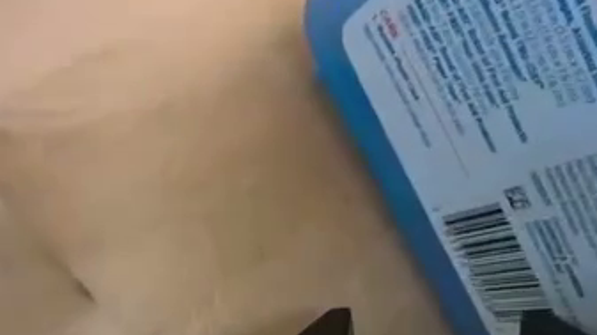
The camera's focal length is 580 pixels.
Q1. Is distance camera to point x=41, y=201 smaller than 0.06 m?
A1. No

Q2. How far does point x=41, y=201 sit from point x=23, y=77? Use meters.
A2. About 0.022 m

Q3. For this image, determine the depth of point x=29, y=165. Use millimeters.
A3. About 108 mm

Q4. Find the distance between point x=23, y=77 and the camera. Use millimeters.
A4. About 111 mm

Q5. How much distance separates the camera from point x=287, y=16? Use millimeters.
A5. About 137 mm

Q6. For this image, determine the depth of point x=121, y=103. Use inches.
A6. About 4.6 in

